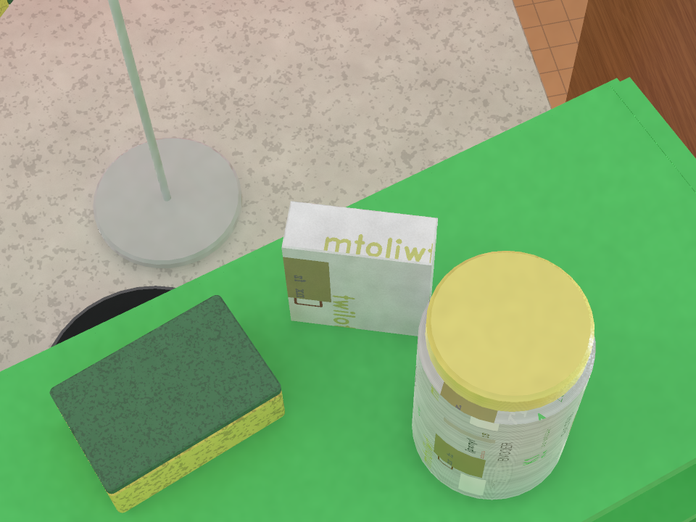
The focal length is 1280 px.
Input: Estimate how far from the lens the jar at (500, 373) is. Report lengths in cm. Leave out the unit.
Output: 55.0
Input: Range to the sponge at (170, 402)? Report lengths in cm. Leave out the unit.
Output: 64.6
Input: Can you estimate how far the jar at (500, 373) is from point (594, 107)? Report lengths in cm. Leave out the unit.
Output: 27.6
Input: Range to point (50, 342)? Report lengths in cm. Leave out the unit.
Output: 125.6
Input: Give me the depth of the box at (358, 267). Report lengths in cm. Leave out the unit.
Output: 64.1
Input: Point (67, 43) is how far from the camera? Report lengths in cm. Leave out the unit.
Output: 143.2
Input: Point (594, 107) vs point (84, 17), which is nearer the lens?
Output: point (594, 107)
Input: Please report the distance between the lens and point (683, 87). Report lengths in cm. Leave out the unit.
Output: 154.0
